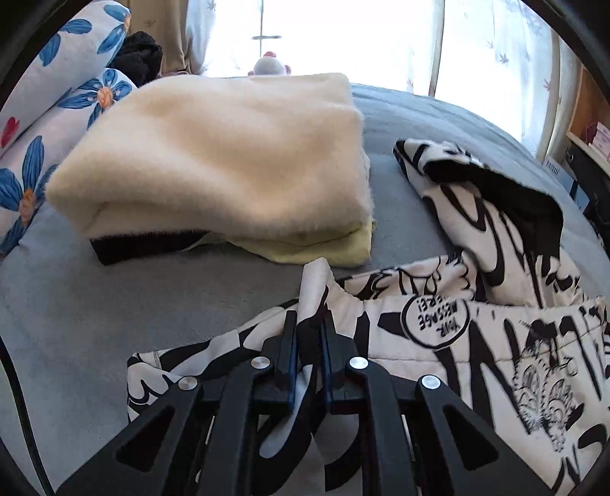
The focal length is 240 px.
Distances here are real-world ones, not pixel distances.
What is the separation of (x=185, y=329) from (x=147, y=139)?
13.9 cm

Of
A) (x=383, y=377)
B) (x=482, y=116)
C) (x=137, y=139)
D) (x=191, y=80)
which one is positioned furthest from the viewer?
(x=482, y=116)

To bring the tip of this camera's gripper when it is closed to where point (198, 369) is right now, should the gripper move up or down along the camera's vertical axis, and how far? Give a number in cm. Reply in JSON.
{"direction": "down", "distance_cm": 2.3}

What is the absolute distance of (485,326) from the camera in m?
0.126

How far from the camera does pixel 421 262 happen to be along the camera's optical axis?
0.523 feet

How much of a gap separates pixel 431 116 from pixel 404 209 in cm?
48.1

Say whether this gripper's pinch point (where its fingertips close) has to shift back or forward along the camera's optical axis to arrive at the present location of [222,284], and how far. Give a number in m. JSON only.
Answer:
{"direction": "forward", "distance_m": 0.029}

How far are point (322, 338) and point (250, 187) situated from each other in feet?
0.319

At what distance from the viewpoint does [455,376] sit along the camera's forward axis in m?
0.104

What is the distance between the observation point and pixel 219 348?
115mm

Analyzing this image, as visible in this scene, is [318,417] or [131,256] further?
[131,256]

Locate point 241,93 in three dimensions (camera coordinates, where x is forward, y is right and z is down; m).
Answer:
(0.199, -0.067, -0.177)

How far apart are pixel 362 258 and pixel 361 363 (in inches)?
3.87

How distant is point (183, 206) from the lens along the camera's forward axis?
0.449ft

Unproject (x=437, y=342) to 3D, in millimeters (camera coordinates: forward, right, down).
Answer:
(120, 81, 51)

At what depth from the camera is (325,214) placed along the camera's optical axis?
14.1 cm

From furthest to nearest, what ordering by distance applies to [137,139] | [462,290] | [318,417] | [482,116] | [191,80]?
[482,116], [191,80], [462,290], [137,139], [318,417]

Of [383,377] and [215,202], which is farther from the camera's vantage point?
[215,202]

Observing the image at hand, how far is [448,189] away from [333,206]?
0.498 feet

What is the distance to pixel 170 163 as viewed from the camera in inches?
4.91

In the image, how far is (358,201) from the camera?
139 mm

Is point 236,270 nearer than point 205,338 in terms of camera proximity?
No

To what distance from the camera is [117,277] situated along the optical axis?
158 mm

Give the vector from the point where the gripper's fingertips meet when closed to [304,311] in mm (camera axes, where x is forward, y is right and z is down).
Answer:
(-18, 1, -9)

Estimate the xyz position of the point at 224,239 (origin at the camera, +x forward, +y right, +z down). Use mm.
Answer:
(179, -63, -16)

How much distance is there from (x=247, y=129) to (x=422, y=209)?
185 mm

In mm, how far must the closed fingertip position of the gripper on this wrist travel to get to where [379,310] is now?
46
